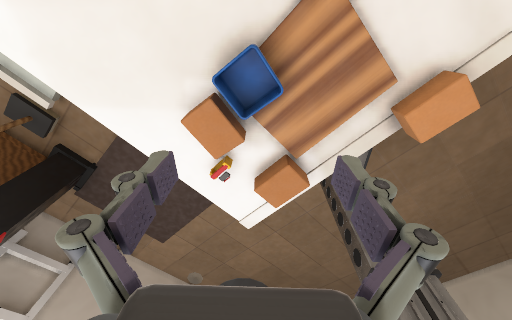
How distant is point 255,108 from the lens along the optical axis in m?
0.373

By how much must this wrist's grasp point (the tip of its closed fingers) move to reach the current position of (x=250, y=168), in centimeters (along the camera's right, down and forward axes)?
(-1.3, 1.6, 35.9)

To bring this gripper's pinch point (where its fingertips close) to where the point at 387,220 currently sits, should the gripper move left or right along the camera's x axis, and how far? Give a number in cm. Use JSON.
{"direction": "right", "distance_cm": 5.6}

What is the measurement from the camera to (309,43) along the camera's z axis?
35.1 cm

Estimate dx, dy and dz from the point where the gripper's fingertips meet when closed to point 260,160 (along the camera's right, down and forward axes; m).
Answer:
(0.011, -0.003, 0.346)

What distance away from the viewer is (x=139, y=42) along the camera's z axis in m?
0.364

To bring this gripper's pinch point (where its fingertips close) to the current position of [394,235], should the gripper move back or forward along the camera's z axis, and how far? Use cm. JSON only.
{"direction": "back", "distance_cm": 5.6}

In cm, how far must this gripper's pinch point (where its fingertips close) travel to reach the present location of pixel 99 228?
8.8

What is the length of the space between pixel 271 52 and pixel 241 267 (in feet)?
7.516

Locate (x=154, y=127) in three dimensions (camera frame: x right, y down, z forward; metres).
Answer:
(-0.220, -0.070, 0.447)

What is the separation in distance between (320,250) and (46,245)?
2.398m

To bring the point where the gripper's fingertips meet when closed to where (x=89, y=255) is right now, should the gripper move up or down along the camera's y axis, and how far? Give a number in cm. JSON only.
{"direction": "down", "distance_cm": 3.0}

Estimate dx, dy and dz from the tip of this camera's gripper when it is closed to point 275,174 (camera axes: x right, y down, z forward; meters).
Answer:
(0.043, 0.027, 0.308)

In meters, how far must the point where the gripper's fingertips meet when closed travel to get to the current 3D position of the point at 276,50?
0.293

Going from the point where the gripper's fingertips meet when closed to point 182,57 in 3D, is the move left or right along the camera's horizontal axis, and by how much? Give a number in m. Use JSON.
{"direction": "left", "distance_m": 0.133}

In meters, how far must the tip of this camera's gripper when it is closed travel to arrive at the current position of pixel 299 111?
0.303

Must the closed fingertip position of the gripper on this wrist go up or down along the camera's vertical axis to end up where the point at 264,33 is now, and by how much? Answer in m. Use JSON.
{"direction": "up", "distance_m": 0.222}

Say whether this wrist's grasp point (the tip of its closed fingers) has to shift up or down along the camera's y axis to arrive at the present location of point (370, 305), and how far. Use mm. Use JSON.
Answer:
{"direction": "down", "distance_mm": 40}

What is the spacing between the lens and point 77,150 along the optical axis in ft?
4.906

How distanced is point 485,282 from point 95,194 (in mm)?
3768
